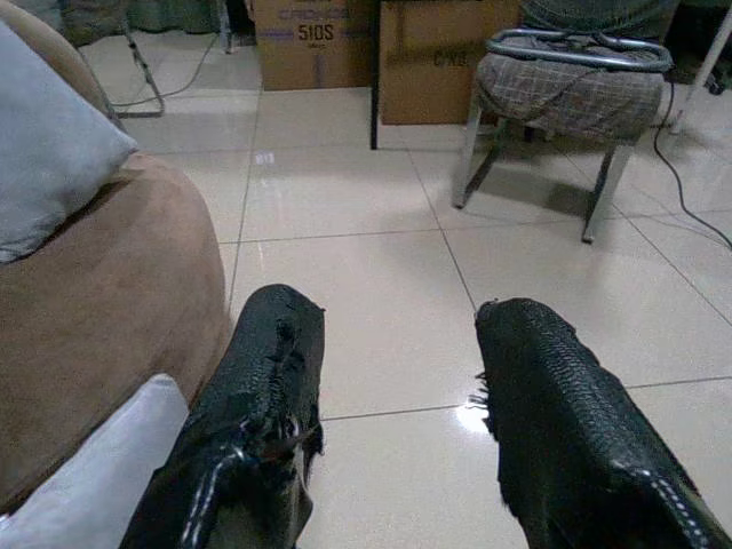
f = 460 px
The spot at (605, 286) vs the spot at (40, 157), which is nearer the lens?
Depth-wise, of the spot at (605, 286) and the spot at (40, 157), the nearer is the spot at (40, 157).
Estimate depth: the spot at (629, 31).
Relative to the camera, the spot at (629, 31) sits at a depth of 1098 mm.
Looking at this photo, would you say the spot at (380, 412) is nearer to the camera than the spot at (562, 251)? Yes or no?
yes
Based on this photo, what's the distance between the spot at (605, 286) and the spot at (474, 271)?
In the real scene, the spot at (605, 286) and the spot at (474, 271) are separated by 296 mm, point to point.
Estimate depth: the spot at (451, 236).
The camera depth at the spot at (451, 236) is 1205 mm.
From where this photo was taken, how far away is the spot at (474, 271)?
Looking through the camera, the spot at (474, 271) is about 1099 mm away.
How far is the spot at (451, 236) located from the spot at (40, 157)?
Taking depth into account, the spot at (451, 236) and the spot at (40, 157) are 896 mm apart.
